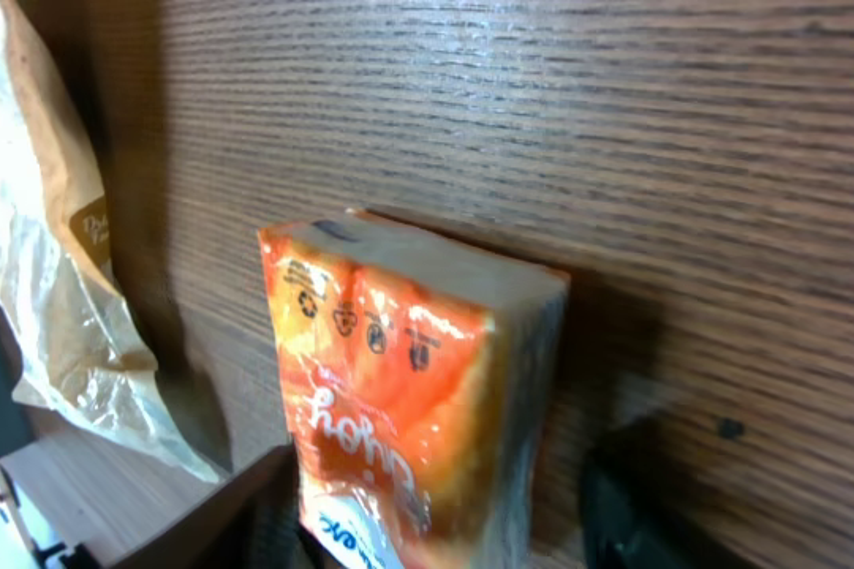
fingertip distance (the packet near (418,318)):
3.7 centimeters
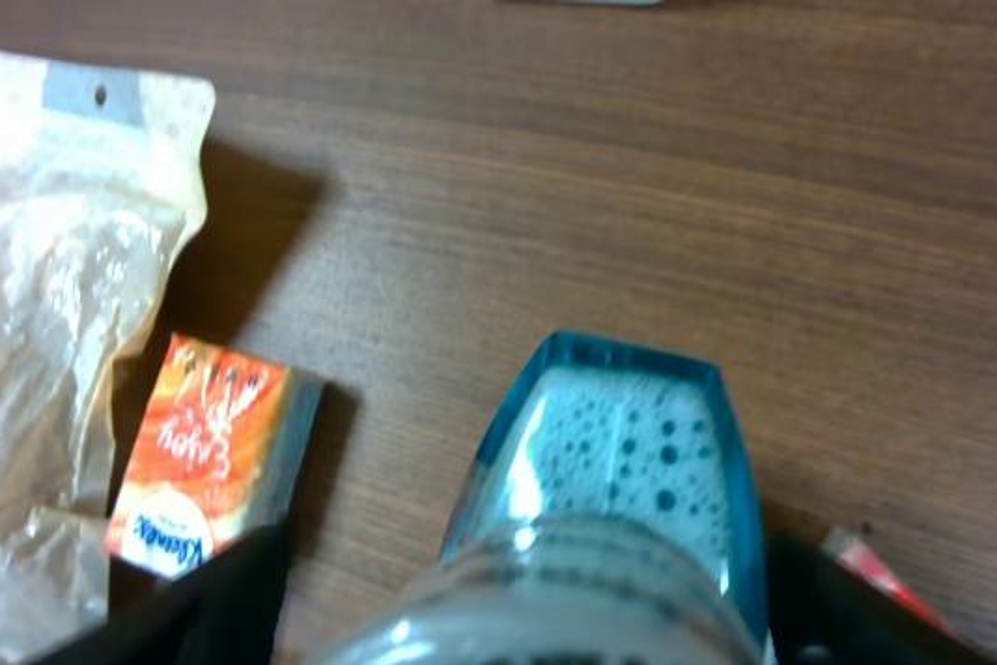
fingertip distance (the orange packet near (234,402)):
13.6 centimeters
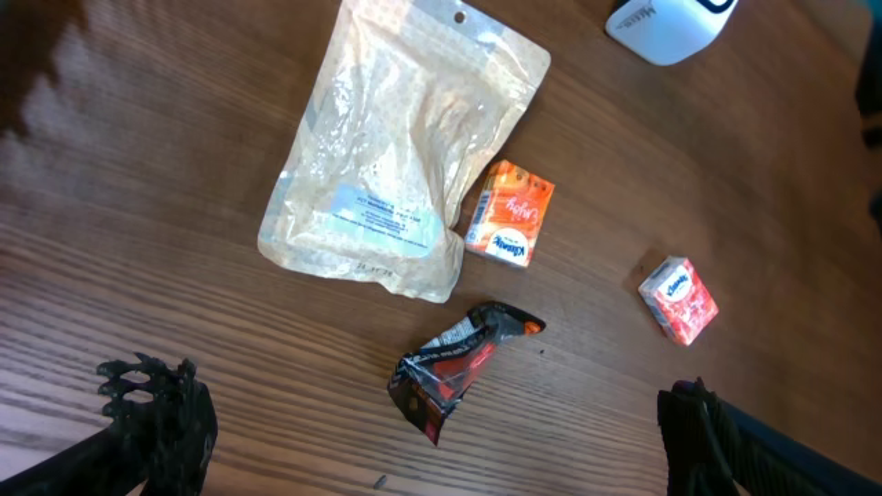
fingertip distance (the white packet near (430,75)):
28.0 centimeters
